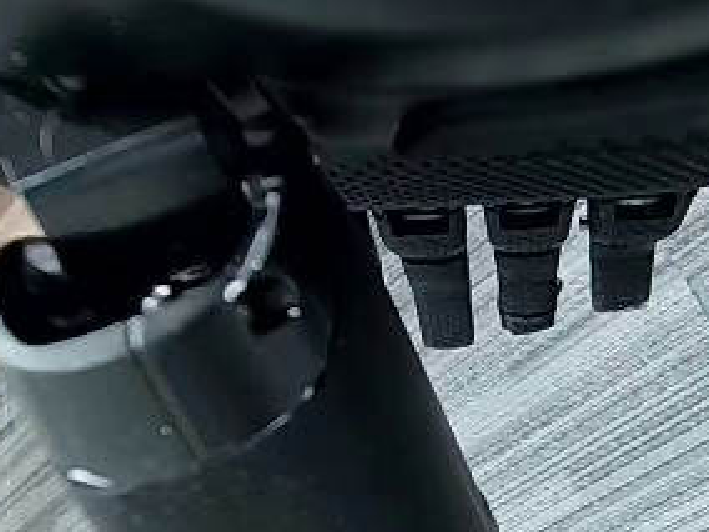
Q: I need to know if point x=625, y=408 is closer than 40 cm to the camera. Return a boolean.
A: False
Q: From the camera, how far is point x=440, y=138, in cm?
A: The camera sees point x=440, y=138 at a depth of 6.8 cm.
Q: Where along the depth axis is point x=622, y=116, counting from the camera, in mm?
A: From the lens, point x=622, y=116 is about 65 mm away.
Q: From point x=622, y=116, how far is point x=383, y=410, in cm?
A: Taking depth into account, point x=622, y=116 and point x=383, y=410 are 3.5 cm apart.
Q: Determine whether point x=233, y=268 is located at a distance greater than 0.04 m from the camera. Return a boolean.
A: True
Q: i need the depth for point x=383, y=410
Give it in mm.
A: From the viewpoint of this photo, point x=383, y=410 is 74 mm away.
